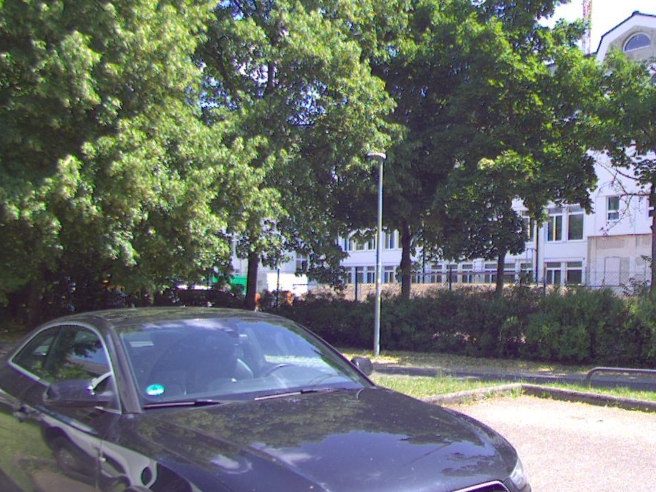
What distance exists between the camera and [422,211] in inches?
779

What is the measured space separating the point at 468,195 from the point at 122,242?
8.01 metres

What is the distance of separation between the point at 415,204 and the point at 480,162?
3271mm

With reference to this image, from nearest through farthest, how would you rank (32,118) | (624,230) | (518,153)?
(32,118)
(518,153)
(624,230)

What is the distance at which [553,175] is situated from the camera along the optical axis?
15.9 meters

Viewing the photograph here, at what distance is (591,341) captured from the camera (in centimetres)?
1478

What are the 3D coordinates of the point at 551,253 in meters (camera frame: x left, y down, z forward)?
(-17.84, 0.52, 55.10)

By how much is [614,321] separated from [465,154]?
17.5 feet

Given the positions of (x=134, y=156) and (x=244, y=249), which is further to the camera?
(x=244, y=249)

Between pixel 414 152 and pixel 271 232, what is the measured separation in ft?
13.3

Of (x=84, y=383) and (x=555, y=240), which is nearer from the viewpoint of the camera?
(x=84, y=383)

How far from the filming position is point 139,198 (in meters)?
11.4

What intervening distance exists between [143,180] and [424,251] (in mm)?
11882

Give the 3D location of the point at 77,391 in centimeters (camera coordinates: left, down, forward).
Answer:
(118, 68, 357)

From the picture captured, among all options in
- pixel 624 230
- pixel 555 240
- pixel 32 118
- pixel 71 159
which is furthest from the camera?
pixel 555 240

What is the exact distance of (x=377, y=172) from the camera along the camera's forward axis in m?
19.3

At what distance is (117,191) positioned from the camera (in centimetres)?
1084

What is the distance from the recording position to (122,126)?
10866 mm

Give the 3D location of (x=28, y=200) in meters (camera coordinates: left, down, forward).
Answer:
(4.08, -0.58, 10.62)

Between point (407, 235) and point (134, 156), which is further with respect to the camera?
point (407, 235)

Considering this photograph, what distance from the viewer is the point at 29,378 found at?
181 inches

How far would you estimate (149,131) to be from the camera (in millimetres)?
12677

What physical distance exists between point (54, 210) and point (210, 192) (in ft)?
7.53
